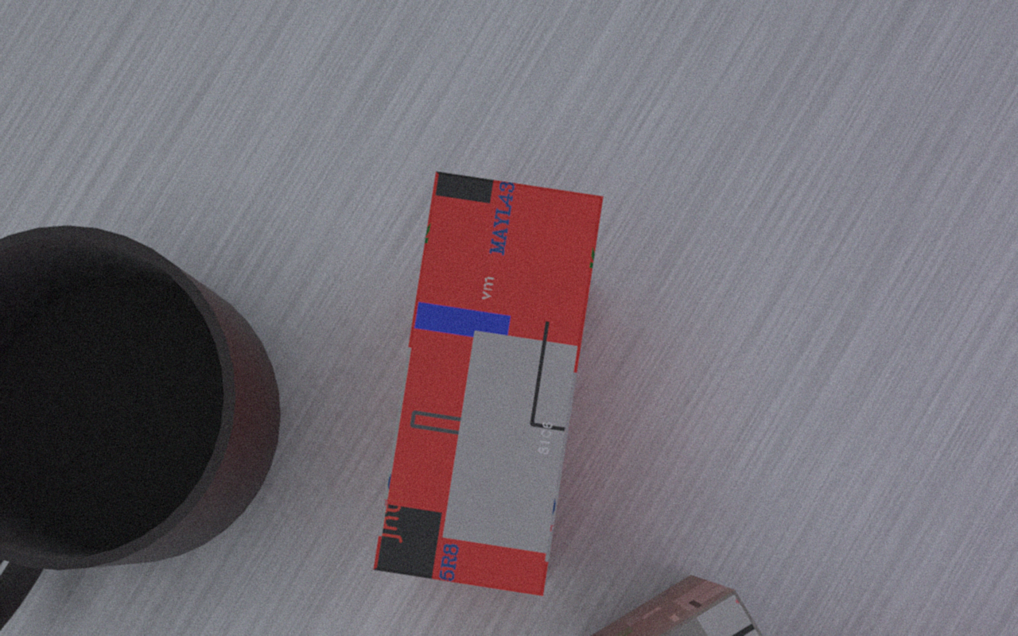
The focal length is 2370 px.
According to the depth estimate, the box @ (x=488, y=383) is 0.535 m from the camera.
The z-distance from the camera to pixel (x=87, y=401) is 0.712 m.
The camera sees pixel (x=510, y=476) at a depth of 0.533 m.
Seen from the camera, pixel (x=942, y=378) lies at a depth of 0.712 m.
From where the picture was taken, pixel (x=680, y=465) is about 0.711 m away.
